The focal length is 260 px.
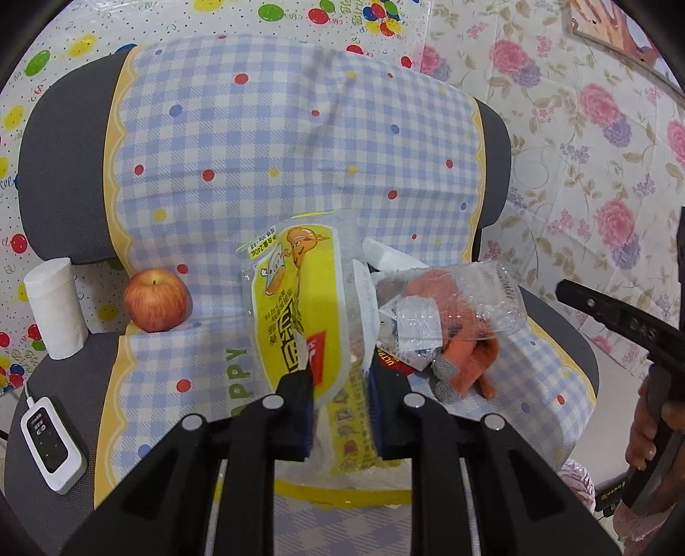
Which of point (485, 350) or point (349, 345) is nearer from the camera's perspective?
point (349, 345)

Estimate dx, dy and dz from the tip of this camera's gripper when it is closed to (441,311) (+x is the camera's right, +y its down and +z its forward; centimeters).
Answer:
(9.2, -1.3, 9.8)

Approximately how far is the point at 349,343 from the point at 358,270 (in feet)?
0.128

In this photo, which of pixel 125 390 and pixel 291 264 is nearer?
pixel 291 264

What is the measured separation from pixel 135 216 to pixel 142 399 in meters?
0.189

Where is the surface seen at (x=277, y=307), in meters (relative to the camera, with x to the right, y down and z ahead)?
(-0.035, 0.011, 0.142)

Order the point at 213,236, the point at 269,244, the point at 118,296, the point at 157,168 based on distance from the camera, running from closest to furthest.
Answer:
1. the point at 269,244
2. the point at 157,168
3. the point at 213,236
4. the point at 118,296

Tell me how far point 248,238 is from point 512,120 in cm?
63.6

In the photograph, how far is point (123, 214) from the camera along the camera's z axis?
0.206 m

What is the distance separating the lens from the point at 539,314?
14.38 inches

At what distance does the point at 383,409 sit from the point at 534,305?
0.464m

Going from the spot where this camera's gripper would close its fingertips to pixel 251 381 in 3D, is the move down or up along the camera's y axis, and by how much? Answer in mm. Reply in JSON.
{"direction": "down", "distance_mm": 49}

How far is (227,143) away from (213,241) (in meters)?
0.112

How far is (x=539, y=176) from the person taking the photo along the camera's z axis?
0.440 meters

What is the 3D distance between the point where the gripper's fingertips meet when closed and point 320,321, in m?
0.034

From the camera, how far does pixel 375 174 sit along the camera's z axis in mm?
325

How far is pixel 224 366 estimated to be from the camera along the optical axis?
0.744ft

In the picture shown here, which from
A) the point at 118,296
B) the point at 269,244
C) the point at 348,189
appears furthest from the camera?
the point at 118,296

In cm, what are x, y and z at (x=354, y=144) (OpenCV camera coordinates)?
(1.7, -18.1, 29.8)

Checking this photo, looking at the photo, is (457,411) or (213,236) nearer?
(457,411)

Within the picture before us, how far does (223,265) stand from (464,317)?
10.53 inches

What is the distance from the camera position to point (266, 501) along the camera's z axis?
43 mm

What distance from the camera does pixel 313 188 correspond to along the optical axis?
295 mm

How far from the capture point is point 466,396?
223mm

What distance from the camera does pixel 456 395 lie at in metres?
0.207

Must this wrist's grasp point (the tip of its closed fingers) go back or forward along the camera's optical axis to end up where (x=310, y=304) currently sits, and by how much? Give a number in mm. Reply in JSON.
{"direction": "back", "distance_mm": 20}

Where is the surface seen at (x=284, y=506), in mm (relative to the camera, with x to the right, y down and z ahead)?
(-38, 147, 129)
